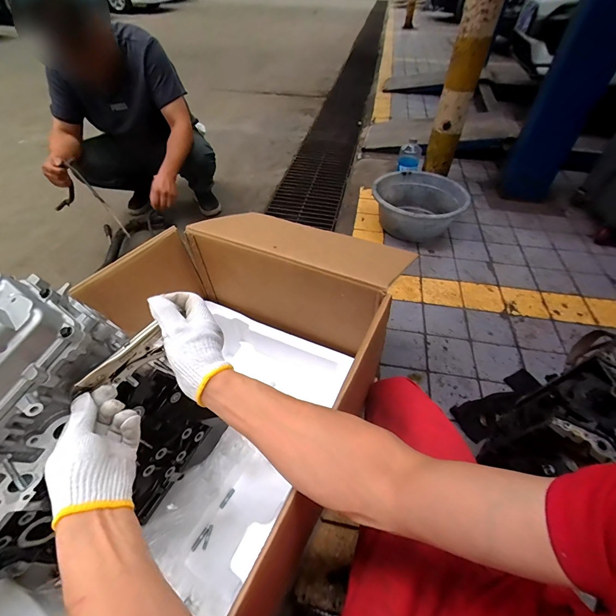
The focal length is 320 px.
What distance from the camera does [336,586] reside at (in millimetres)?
677

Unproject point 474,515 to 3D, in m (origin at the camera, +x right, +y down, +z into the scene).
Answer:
(0.134, 0.167, 0.260)

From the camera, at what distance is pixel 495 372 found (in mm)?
1030

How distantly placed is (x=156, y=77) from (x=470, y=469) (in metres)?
1.532

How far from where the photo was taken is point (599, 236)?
1.470 metres

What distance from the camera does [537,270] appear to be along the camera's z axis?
1368mm

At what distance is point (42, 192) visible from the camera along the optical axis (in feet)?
5.881

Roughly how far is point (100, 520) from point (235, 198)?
67.50 inches

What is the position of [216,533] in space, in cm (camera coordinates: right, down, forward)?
(-19.9, 49.1, 70.0)

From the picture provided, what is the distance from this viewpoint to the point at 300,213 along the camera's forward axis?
1808 mm

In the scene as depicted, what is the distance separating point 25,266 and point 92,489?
148.5 centimetres

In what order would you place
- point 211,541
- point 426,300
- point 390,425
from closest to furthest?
point 390,425 → point 211,541 → point 426,300

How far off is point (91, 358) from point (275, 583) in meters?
0.372

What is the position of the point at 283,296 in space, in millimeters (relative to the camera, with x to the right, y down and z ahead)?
(-62, -30, 830)

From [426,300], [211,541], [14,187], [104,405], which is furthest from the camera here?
[14,187]

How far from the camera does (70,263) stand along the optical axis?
1.376 metres

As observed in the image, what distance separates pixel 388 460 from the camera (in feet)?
1.119

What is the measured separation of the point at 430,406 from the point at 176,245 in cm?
74.1

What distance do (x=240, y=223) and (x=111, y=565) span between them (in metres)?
0.767

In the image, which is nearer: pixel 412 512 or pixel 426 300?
pixel 412 512

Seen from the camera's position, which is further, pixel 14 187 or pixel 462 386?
pixel 14 187

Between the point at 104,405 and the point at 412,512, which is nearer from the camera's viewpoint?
the point at 412,512

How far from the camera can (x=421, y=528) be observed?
0.987 ft
